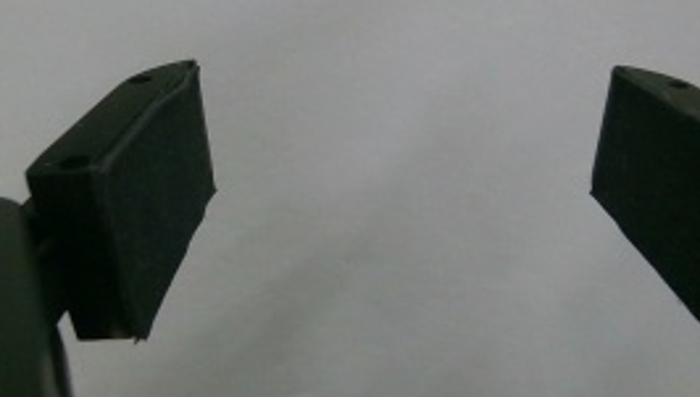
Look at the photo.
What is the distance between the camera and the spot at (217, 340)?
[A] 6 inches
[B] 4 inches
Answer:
A
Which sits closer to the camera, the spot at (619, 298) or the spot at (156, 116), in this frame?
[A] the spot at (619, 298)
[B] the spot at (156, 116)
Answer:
B
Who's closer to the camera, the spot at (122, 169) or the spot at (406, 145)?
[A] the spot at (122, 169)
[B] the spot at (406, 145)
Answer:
A
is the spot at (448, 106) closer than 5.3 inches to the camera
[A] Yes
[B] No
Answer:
B
